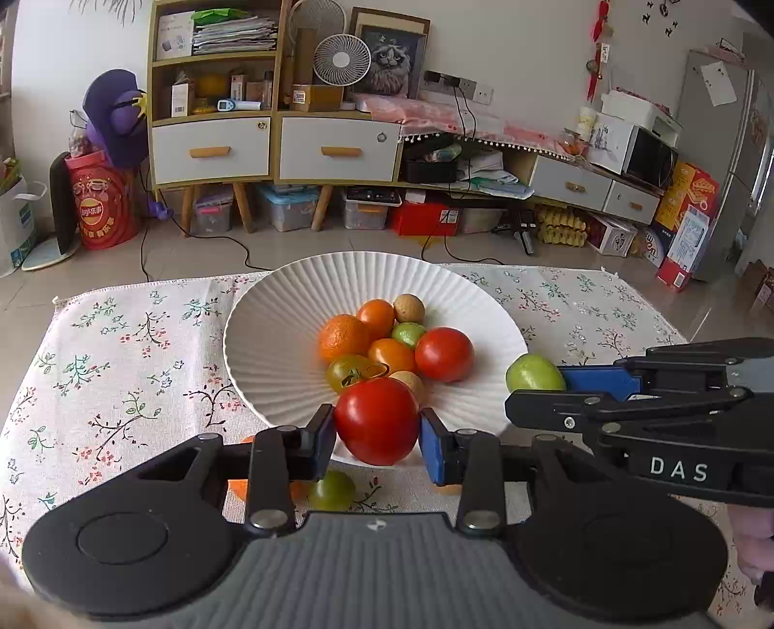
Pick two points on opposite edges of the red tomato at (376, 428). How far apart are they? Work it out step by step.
Physical size ≈ 3.7 cm
Opposite edges: (376, 378), (376, 465)
Apparent size = 465 - 378 = 87 px
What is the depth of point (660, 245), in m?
1.477
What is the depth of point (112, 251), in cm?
92.4
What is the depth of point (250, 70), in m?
0.879
